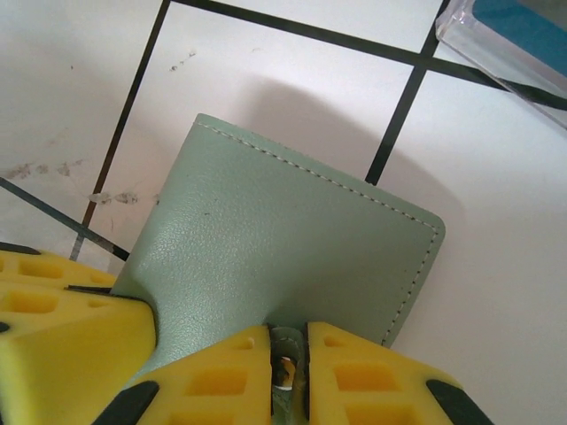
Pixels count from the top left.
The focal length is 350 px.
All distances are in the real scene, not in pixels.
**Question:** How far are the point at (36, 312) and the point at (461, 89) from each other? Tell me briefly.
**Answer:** approx 5 inches

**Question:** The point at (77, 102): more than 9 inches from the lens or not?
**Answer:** No

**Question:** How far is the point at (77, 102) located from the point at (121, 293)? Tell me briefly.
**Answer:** Around 4 inches.

